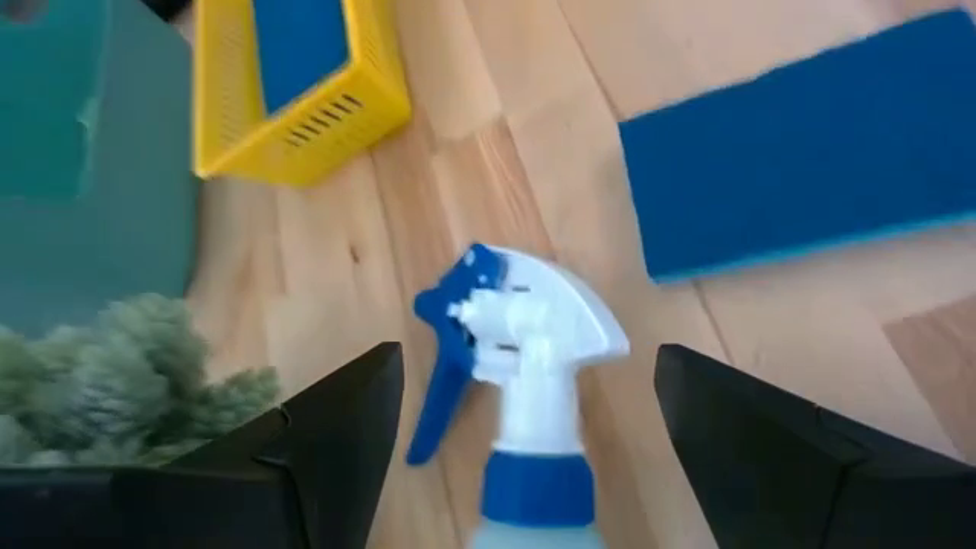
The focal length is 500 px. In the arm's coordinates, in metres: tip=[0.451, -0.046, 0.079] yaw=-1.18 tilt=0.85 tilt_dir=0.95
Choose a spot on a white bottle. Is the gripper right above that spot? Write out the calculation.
White bottle: at (526, 327)
Spot straight below the gripper: (642, 399)
Error right in the picture ≈ -0.020 m
Error up in the picture ≈ 0.018 m
Picture right, in the arm's axes = (cos(yaw), sin(yaw)) = (cos(-1.18), sin(-1.18)) = (0.381, -0.925)
Picture up, in the arm's axes = (-sin(yaw), cos(yaw)) = (0.925, 0.381)
Move = error right * picture right + error up * picture up = -0.020 * (0.381, -0.925) + 0.018 * (0.925, 0.381) = (0.009, 0.025) m
New position = tip + move = (0.451, -0.046) + (0.009, 0.025) = (0.460, -0.021) m
Length of the move = sqrt(0.009^2 + 0.025^2) = 0.027 m
Lined up (within 0.02 m)? 0.027 >= 0.02, so no
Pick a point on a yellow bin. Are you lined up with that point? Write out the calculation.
Yellow bin: at (282, 150)
Spot straight below the gripper: (642, 399)
Error right in the picture ≈ -0.153 m
Error up in the picture ≈ 0.127 m
Picture right, in the arm's axes = (cos(yaw), sin(yaw)) = (cos(-1.18), sin(-1.18)) = (0.381, -0.925)
Picture up, in the arm's axes = (-sin(yaw), cos(yaw)) = (0.925, 0.381)
Move = error right * picture right + error up * picture up = -0.153 * (0.381, -0.925) + 0.127 * (0.925, 0.381) = (0.059, 0.190) m
New position = tip + move = (0.451, -0.046) + (0.059, 0.190) = (0.510, 0.144) m
Length of the move = sqrt(0.059^2 + 0.190^2) = 0.199 m
Lined up (within 0.02 m)? 0.199 >= 0.02, so no
